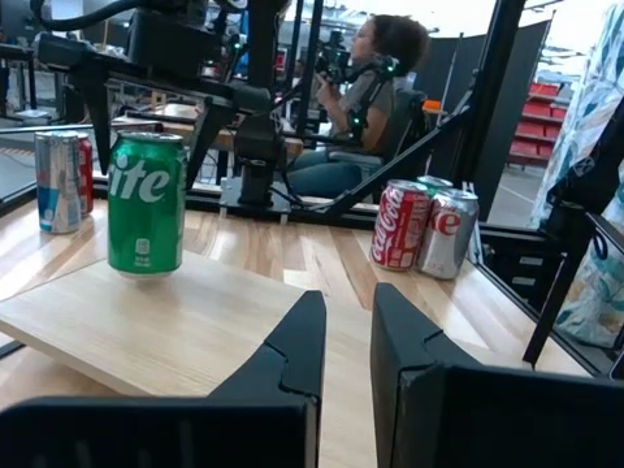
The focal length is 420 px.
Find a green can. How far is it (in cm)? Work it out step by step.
Location: (146, 193)
Endpoints: (142, 277), (149, 133)
Size in the image = sqrt((149 - 142)^2 + (277 - 133)^2) = 144 px
True size: about 12.5 cm
Depth = focal length * true size / size in the image = 420 * 12.5 / 144 = 36.5 cm
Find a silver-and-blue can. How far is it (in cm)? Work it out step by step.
Location: (56, 150)
Endpoints: (56, 131), (58, 233)
Size in the image = sqrt((58 - 56)^2 + (233 - 131)^2) = 102 px
True size: about 13.8 cm
Depth = focal length * true size / size in the image = 420 * 13.8 / 102 = 56.8 cm
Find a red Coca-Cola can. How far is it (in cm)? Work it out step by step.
Location: (406, 199)
Endpoints: (392, 269), (409, 183)
Size in the image = sqrt((409 - 392)^2 + (269 - 183)^2) = 88 px
True size: about 12.8 cm
Depth = focal length * true size / size in the image = 420 * 12.8 / 88 = 61.1 cm
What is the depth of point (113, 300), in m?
0.364
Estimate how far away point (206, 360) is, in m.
0.309
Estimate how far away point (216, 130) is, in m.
0.368
